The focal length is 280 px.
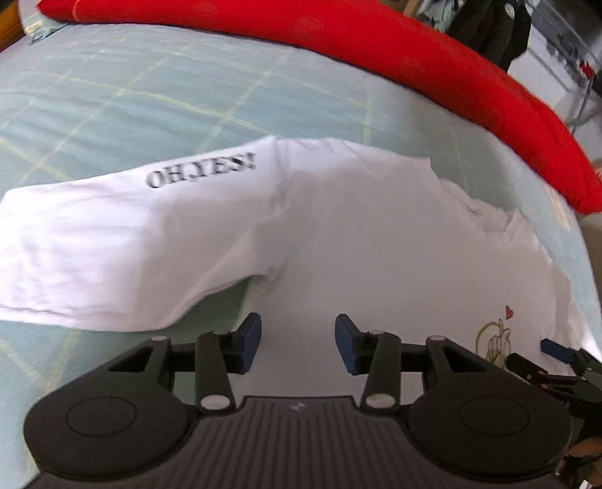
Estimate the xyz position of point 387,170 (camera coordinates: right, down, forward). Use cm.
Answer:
(9.4, -8.8, 27.6)

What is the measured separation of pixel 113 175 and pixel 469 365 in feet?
0.860

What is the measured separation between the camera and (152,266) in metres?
0.168

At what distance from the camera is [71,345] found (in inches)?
5.03

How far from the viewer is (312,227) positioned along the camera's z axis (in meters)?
0.215

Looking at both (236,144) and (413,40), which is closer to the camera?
(236,144)

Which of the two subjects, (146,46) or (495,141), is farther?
(495,141)

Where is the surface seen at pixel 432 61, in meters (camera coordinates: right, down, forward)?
(0.243, -0.350, 0.377)

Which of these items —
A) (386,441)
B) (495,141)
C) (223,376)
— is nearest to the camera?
(386,441)

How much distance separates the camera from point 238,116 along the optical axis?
0.268 m

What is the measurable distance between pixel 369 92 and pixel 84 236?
0.417 meters

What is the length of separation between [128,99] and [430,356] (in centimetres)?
36.1

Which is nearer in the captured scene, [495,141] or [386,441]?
[386,441]

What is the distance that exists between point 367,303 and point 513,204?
1.160 feet

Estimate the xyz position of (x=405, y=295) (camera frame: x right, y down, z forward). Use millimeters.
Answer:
(84, 32, 208)

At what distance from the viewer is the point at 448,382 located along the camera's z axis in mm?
63

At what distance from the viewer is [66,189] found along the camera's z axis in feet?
0.562

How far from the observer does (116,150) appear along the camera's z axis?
207 mm

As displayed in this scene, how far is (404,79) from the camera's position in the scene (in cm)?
41.3

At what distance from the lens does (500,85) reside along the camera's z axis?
0.404 meters

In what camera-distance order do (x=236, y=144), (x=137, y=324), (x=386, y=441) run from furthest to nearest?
(x=236, y=144) → (x=137, y=324) → (x=386, y=441)

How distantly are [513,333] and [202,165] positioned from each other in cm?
34.6

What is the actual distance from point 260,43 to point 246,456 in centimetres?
53.6
